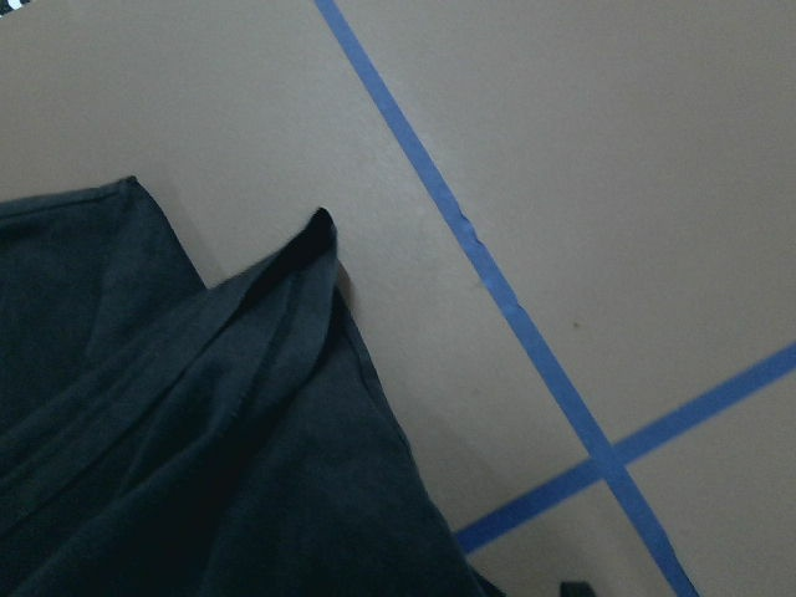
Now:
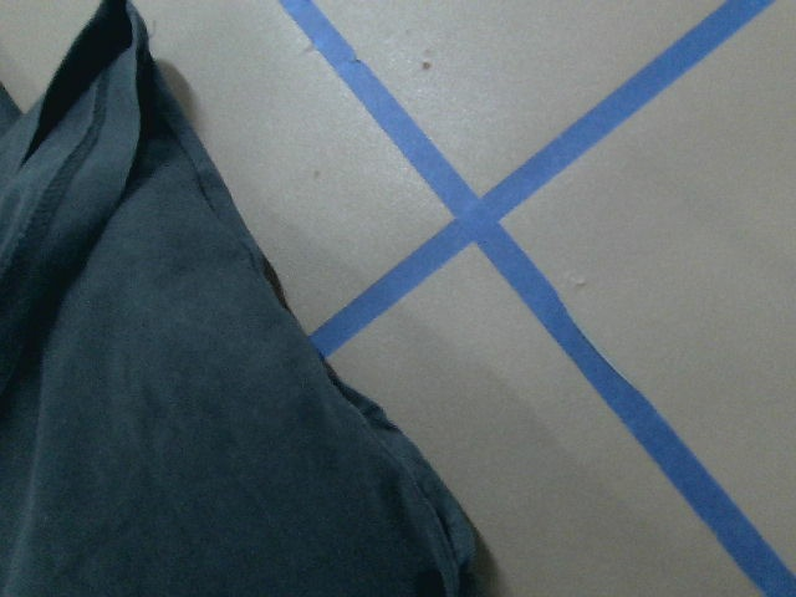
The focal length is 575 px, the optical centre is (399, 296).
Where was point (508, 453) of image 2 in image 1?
out of view
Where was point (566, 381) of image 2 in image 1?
out of view
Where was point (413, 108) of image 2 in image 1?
[561, 356]
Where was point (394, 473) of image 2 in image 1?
out of view
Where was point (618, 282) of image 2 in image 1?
[714, 536]
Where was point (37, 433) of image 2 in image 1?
out of view
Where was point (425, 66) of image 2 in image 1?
[574, 324]
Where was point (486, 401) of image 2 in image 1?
out of view
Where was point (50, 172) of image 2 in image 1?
[258, 355]
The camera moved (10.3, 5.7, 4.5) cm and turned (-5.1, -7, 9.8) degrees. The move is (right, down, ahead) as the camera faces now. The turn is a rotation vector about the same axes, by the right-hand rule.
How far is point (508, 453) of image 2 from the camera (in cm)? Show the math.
Match in image 1: out of view, so can't triangulate
Depth ≈ 17.9 cm
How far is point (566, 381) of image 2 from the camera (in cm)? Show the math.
Match in image 1: out of view, so can't triangulate
Depth ≈ 17.9 cm
